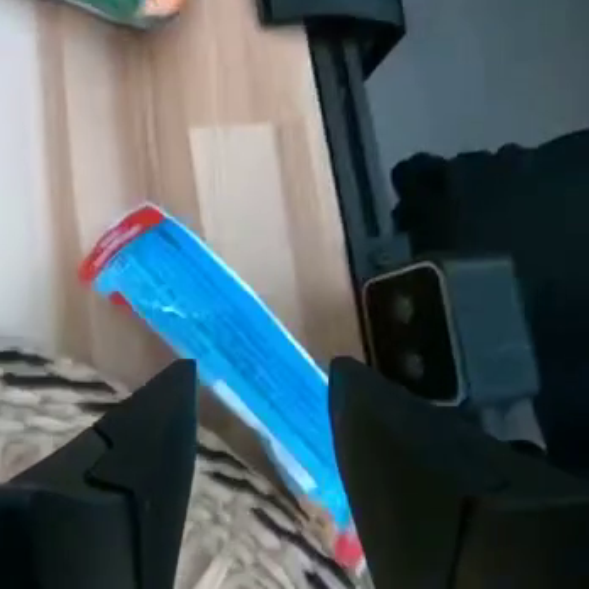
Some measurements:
If the camera swivels sideways, in which direction, left or right, is the bar at column 205, row 325 lost before it is ever centred? -> Right
Tearing strips off a print of this image starting at its bottom, which of the black frame rail at column 339, row 132 or the bar at column 205, row 325 is torn away first? -> The bar
With x set to the black frame rail at column 339, row 132's center column, would img[:, x:] contain the bar at column 205, row 325's center? -> No
After a quarter turn clockwise of the image, which of the bar at column 205, row 325 or the black frame rail at column 339, row 132 lies closer to the right edge? -> The black frame rail
